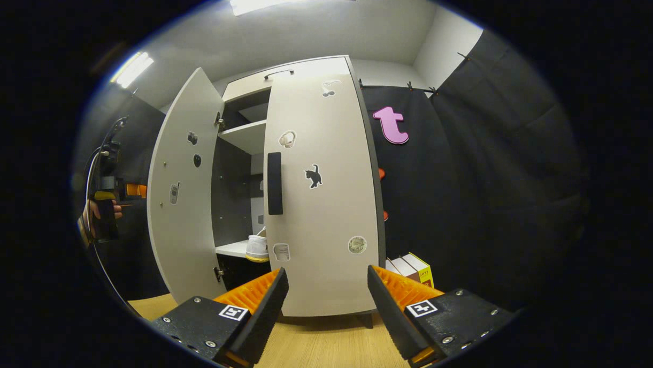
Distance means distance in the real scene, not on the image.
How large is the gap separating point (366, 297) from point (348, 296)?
0.148ft

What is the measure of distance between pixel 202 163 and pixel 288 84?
38.7 centimetres

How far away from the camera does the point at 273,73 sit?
0.510 m

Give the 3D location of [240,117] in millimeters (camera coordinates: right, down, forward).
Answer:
(-384, -346, 650)

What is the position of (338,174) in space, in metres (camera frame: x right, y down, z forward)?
(0.027, -0.025, 0.385)

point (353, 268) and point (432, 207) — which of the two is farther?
point (432, 207)

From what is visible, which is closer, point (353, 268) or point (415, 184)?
point (353, 268)

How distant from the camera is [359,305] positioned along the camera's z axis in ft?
1.065

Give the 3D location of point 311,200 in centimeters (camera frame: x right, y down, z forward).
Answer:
(-3.3, 4.0, 37.2)

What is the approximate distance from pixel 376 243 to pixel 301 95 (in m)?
0.487

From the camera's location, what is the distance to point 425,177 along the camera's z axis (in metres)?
0.819

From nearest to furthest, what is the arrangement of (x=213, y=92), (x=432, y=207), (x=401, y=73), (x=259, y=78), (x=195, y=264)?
(x=195, y=264), (x=213, y=92), (x=259, y=78), (x=432, y=207), (x=401, y=73)

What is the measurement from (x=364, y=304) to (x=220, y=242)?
1.639ft

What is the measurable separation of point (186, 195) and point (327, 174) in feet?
1.286

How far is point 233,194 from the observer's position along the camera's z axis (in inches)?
23.80

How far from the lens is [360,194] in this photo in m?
0.378

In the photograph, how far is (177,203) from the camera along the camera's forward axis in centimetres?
31.4

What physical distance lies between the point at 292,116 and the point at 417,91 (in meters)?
1.058

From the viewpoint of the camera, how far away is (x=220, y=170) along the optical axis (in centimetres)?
53.2

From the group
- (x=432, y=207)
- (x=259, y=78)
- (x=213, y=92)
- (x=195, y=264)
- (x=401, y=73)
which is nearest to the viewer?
(x=195, y=264)

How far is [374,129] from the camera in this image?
0.902 meters

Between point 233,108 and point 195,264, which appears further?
point 233,108

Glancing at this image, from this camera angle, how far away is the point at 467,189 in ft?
2.293
